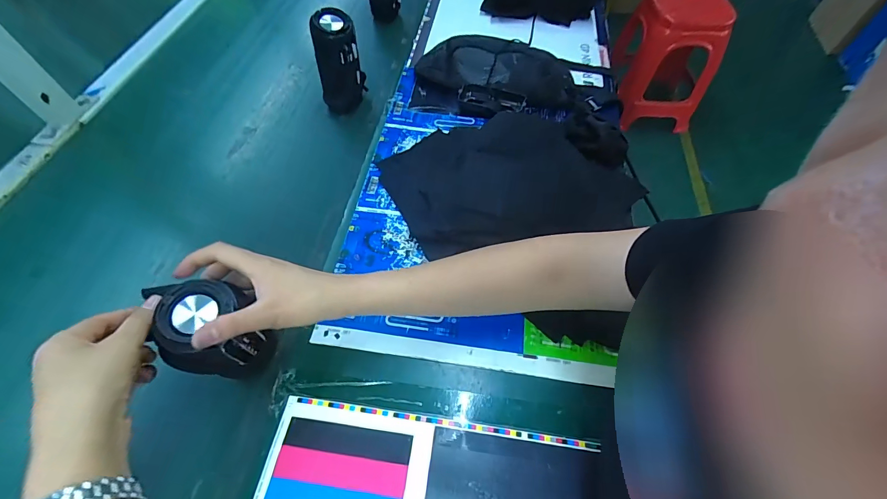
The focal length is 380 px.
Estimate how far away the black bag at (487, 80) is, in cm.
64.4
